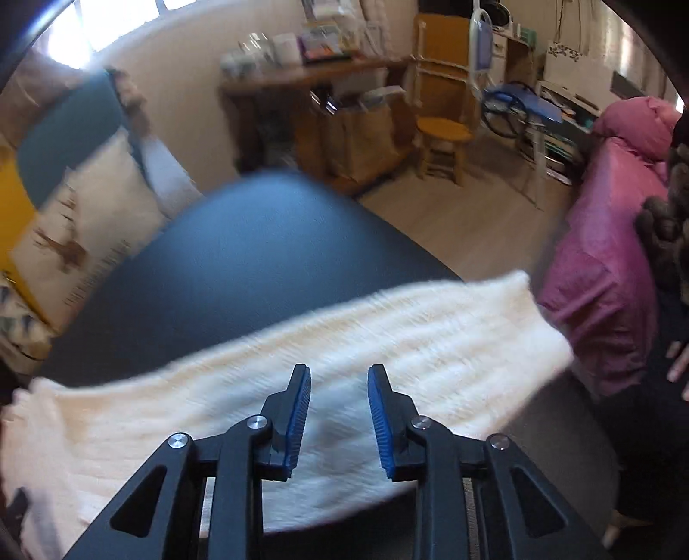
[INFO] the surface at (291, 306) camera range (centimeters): 19.4
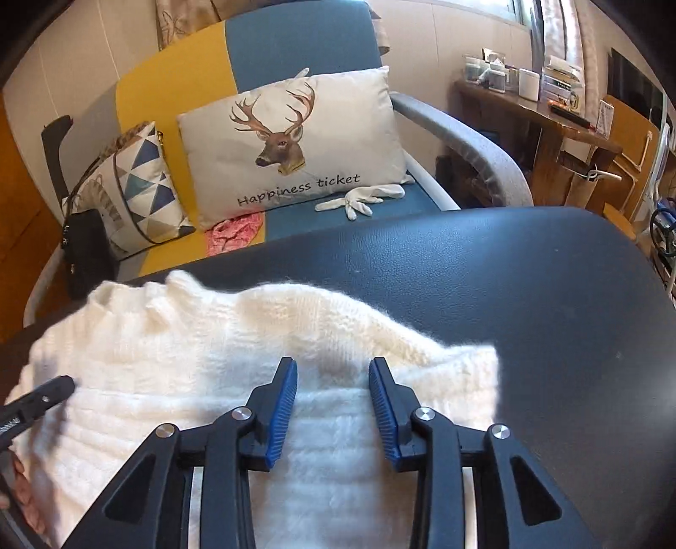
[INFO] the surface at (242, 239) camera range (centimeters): 51.9
